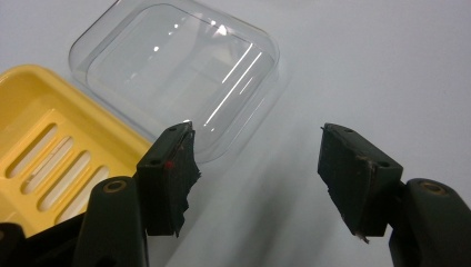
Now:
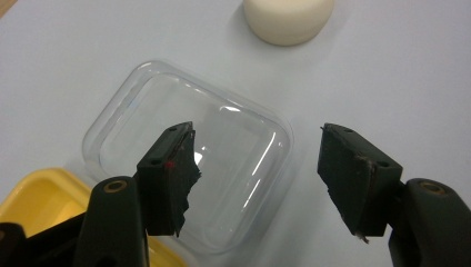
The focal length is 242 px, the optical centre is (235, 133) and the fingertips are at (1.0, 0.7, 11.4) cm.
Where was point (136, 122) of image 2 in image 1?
[127, 46]
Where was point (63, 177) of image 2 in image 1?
[53, 78]
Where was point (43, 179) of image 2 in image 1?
[32, 74]
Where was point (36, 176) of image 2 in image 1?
[23, 69]
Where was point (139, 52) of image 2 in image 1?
out of view
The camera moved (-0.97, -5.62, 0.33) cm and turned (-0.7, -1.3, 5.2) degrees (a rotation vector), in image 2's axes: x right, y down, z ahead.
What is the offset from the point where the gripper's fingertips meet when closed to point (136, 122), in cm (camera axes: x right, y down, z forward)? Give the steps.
In image 1: (127, 46)
Lens distortion: small
With the camera's turn undone = (127, 46) rotated by (0.7, 1.3, -5.2) degrees = (126, 53)
Disparity in y = 53 − 122 = -69 px
Pixels from centre = 53 − 133 = -80 px
Depth = (focal length × move down − pixels from centre × move ahead) / disparity = (242 × (-5.62) − (-80) × 0.33) / (-69) = (-1360.04 − (-26.4)) / (-69) = -1333.64 / (-69) = 19.3 cm
Right of the camera = (x − centre x) × depth / focal length = (136 − 235) × 19.3 / 242 = -7.9 cm
Down from the camera = (y − centre y) × depth / focal length = (122 − 133) × 19.3 / 242 = -0.9 cm
From the fingertips = (right, down, depth) − fingertips = (-7.9, -0.9, 19.3) − (1.0, 0.7, 11.4) = (-8.9, -1.6, 7.9) cm
Between the fingers? no
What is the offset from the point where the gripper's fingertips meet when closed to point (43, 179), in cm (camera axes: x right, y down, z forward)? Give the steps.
In image 1: (32, 74)
Lens distortion: small
With the camera's turn undone = (32, 74) rotated by (0.7, 1.3, -5.2) degrees = (36, 90)
Disparity in y = 90 − 179 = -89 px
Pixels from centre = 90 − 133 = -43 px
Depth = (focal length × move down − pixels from centre × move ahead) / disparity = (242 × (-5.62) − (-43) × 0.33) / (-89) = (-1360.04 − (-14.19)) / (-89) = -1345.85 / (-89) = 15.1 cm
Right of the camera = (x − centre x) × depth / focal length = (43 − 235) × 15.1 / 242 = -12.0 cm
Down from the camera = (y − centre y) × depth / focal length = (179 − 133) × 15.1 / 242 = 2.9 cm
From the fingertips = (right, down, depth) − fingertips = (-12.0, 2.9, 15.1) − (1.0, 0.7, 11.4) = (-13.0, 2.2, 3.7) cm
Between the fingers? no
